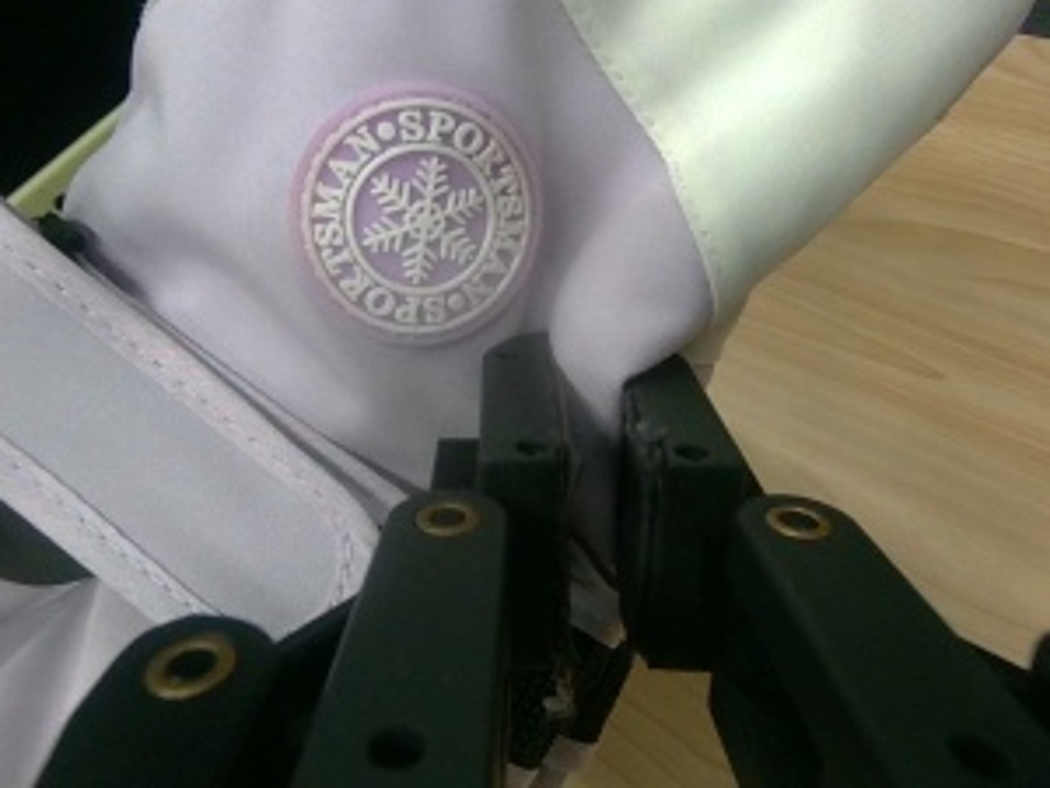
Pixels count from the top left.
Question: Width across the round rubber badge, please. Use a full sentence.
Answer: For the round rubber badge, the width is 2.5 centimeters.

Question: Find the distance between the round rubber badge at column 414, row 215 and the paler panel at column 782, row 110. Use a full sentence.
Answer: A string stretched from the round rubber badge to the paler panel would measure 4.1 centimeters.

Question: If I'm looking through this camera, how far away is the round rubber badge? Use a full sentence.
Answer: Seen from the camera, the round rubber badge lies at a depth of 8.1 centimeters.

